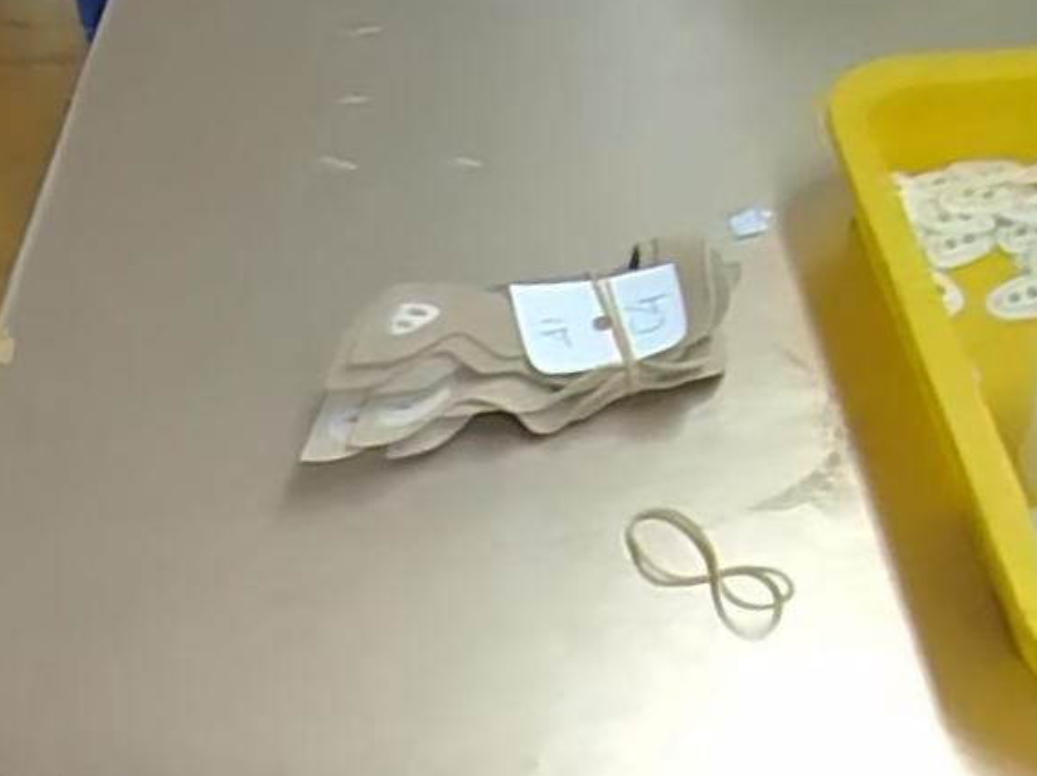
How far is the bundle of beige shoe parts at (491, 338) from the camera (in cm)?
39.3
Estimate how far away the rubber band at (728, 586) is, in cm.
36.3
